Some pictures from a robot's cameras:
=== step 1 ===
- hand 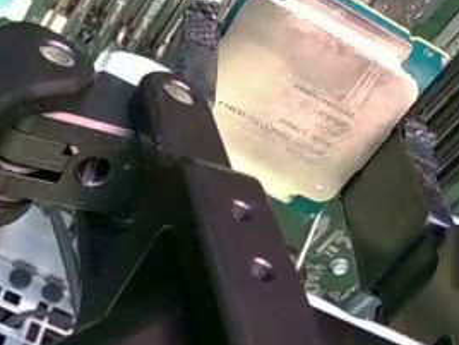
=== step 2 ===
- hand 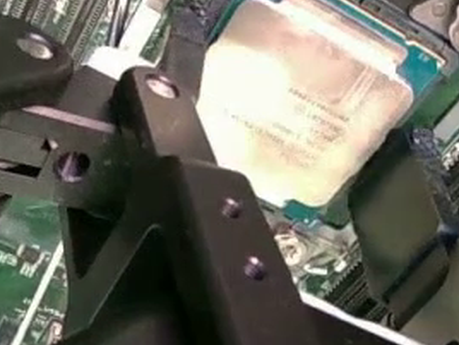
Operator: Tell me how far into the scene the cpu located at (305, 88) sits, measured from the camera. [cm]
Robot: 14.2 cm.
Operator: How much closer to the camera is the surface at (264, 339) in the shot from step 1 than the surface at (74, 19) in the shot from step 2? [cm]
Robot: 7.3 cm.
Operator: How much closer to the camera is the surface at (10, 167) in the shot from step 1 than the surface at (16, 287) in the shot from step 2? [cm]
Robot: 9.5 cm.
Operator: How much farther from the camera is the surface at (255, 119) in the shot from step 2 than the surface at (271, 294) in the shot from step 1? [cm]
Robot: 7.2 cm.
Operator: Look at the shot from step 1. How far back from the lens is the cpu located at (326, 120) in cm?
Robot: 14.6 cm.
